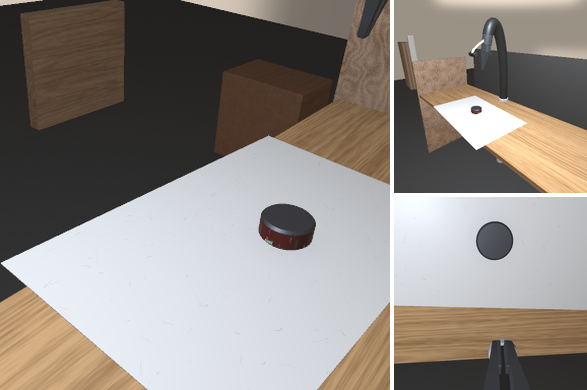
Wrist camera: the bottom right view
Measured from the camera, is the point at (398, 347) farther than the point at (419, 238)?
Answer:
Yes.
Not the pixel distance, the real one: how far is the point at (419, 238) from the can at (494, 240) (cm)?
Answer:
18.1 cm.
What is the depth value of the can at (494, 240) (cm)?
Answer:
37.8 cm.
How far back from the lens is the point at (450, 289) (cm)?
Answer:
45.1 cm.
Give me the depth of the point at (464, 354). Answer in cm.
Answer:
53.6 cm.
